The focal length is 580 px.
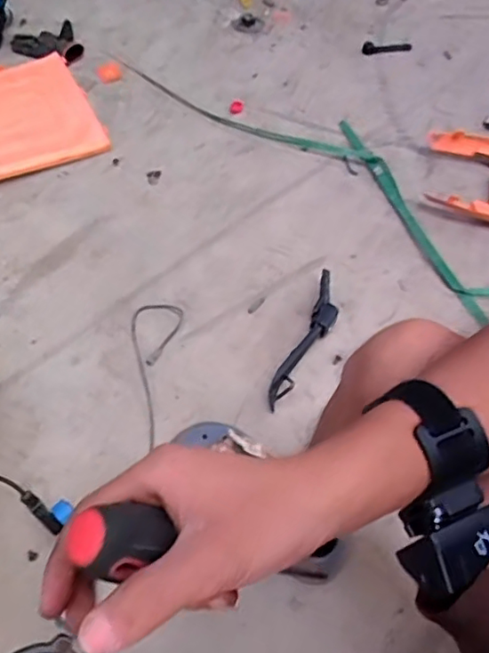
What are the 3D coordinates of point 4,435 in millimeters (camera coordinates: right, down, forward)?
(-364, 165, 855)

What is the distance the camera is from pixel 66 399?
0.89 meters

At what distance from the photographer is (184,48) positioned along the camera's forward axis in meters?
1.50

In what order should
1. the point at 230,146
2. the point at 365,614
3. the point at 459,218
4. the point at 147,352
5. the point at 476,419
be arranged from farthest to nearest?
the point at 230,146 > the point at 459,218 > the point at 147,352 > the point at 365,614 > the point at 476,419

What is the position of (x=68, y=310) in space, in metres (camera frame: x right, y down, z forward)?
(-0.309, -0.028, 1.002)

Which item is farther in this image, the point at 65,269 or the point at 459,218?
the point at 459,218

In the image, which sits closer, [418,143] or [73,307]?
[73,307]

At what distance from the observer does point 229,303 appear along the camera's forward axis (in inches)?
39.47

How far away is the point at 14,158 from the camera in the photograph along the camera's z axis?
47.59 inches

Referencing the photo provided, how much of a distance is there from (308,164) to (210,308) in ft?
1.52

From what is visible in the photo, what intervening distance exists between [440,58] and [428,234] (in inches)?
27.24

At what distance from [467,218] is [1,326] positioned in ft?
2.96

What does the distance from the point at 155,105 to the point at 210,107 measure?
0.13 metres

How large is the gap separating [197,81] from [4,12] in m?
0.55

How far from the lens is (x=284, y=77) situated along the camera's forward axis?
1.45 m

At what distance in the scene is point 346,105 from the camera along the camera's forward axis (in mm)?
1413

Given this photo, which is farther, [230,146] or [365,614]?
[230,146]

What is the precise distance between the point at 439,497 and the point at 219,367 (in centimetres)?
63.2

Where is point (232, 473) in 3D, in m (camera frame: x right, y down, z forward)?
(-0.006, 0.067, 0.260)

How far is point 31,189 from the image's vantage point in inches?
46.50

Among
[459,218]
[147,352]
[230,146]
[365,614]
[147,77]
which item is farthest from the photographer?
[147,77]

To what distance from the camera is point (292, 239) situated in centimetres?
112.3

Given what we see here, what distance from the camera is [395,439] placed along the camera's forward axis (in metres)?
0.28
